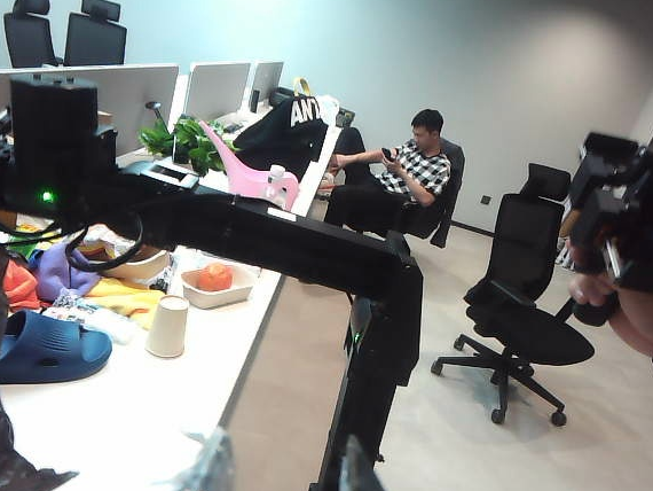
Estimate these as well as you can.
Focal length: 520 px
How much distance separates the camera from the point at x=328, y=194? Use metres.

Approximately 3.465 metres

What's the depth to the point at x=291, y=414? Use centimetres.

Approximately 207.4 centimetres

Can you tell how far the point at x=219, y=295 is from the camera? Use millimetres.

Approximately 1167 millimetres

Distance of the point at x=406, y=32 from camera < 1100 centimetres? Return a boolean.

True

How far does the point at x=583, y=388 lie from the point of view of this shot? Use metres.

Approximately 2.926 metres

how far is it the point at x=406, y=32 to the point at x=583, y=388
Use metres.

Approximately 3.319 metres

